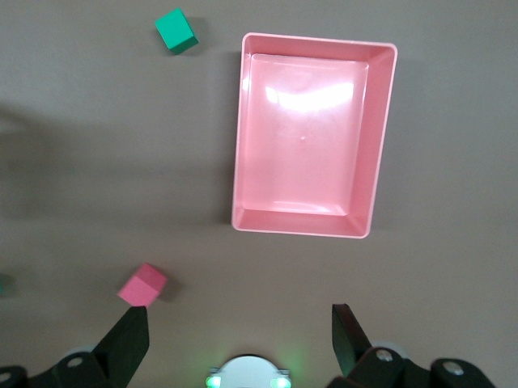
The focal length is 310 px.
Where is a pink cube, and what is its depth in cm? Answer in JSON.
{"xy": [144, 286], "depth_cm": 62.4}
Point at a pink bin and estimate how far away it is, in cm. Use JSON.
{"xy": [316, 94], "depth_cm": 58.7}
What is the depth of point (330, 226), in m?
0.59
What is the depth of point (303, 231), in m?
0.56
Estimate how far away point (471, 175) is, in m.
0.62
